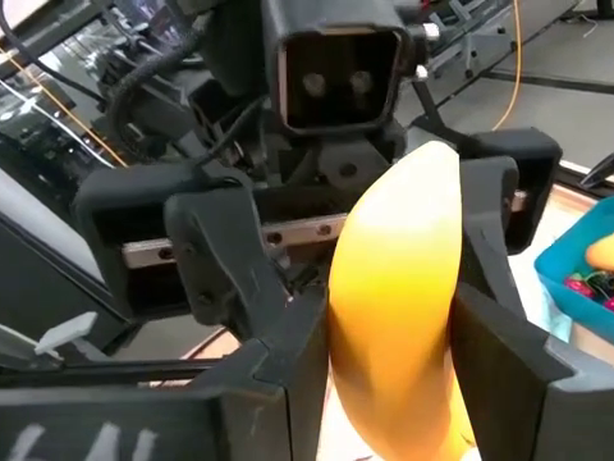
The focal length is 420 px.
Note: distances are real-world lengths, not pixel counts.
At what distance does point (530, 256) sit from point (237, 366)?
1.579 feet

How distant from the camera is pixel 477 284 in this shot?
128 millimetres

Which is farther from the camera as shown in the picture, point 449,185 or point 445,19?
point 445,19

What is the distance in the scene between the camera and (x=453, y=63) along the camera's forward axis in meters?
3.386

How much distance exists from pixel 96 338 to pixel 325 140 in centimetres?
330.6

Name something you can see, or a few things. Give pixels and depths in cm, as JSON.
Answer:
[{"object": "banana", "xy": [394, 301], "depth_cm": 8.3}]

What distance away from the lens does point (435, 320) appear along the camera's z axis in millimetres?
85

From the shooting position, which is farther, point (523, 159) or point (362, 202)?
point (523, 159)

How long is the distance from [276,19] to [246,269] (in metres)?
0.079

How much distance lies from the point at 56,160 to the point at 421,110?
2.771 m

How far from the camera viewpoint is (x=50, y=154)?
3306 mm

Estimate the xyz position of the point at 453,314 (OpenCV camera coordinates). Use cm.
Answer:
(3.4, 1.9, 9.2)

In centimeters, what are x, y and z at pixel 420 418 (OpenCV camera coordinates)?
(2.6, 4.3, 9.2)

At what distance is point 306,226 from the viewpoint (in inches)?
6.56

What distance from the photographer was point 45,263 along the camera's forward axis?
3.057 m

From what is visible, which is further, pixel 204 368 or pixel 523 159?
pixel 204 368

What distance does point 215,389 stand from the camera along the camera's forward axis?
4.0cm

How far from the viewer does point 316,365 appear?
82 millimetres
